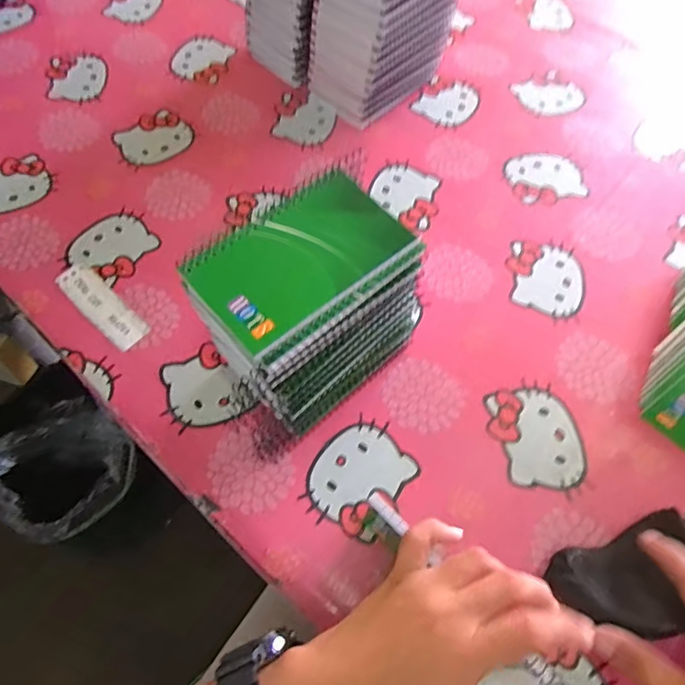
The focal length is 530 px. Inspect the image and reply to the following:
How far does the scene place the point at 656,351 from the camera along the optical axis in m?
0.45

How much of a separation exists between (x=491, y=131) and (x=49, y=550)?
135.7 cm

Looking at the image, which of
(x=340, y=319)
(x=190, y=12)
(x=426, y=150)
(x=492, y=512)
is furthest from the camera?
(x=190, y=12)

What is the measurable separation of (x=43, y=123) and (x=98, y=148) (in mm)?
65

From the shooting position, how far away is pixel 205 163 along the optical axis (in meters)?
0.56

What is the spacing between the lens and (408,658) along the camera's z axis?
263 millimetres

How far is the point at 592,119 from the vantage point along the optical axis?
2.009 feet

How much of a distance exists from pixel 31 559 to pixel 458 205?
52.07 inches

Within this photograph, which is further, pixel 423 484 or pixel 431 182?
pixel 431 182

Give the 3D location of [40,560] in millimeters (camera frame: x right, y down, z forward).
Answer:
(-736, 532, 1292)

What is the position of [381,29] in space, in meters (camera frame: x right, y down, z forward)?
(0.037, -0.297, 0.501)

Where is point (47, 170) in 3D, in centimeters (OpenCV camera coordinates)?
(-30.5, -17.8, 54.6)

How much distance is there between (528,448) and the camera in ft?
1.38

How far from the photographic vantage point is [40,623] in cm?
129.6

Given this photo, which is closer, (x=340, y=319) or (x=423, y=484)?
(x=340, y=319)

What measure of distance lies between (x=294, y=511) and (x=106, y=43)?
616 mm

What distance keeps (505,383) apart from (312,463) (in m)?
0.17

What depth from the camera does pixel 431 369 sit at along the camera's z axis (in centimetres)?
45.2

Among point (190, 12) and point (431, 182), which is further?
point (190, 12)

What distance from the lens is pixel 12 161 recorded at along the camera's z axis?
550 millimetres

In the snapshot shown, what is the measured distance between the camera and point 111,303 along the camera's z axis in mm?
474

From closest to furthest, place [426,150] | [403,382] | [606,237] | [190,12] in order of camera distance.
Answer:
1. [403,382]
2. [606,237]
3. [426,150]
4. [190,12]

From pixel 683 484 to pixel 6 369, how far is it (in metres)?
1.04
